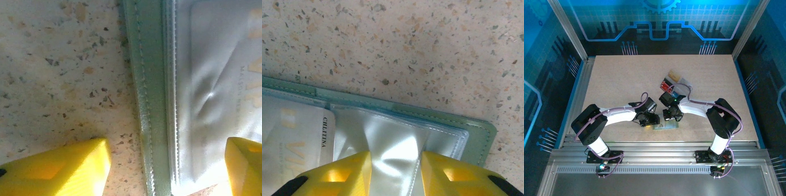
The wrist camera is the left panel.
How far should the end effector advance along its axis to be level with the pale VIP card at (249, 67) (centimeters)?

1.3 cm

For alignment with the pale VIP card at (249, 67), would you move the gripper left or right?

right

wrist cam says up or down from the tool axis for the pale VIP card at (249, 67)?

up

